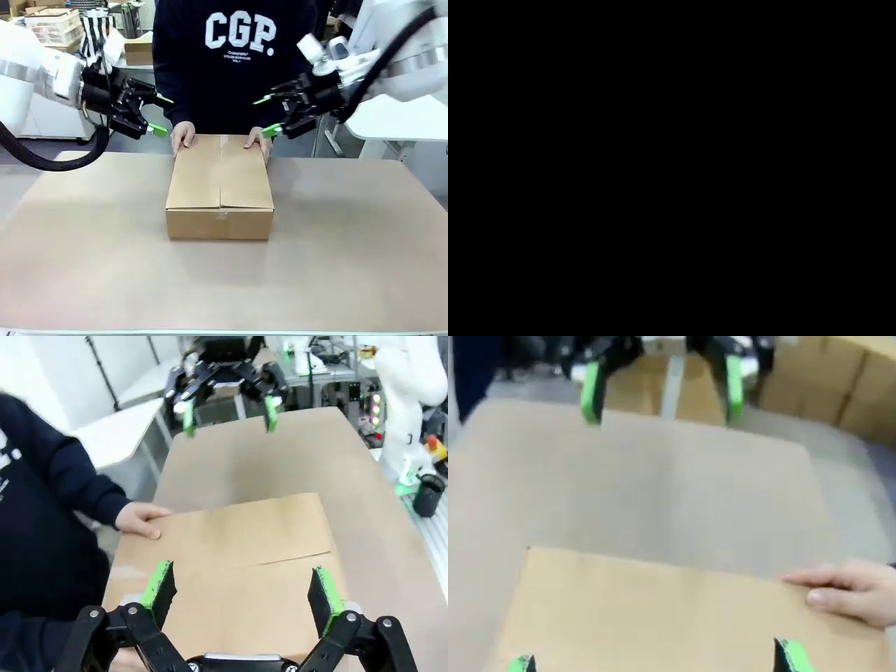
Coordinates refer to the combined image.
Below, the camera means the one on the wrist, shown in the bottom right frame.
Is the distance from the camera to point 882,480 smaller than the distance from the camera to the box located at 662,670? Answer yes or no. No.
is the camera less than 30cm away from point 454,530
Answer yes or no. No.
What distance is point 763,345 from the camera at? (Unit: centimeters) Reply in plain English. In camera coordinates, point 763,345 has a depth of 27.5cm.
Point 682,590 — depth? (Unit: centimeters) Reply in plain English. The estimated depth of point 682,590 from the camera is 36.9cm.
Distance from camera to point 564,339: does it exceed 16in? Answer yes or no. No.
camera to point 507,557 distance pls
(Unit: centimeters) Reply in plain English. Point 507,557 sits 48.6cm from the camera.
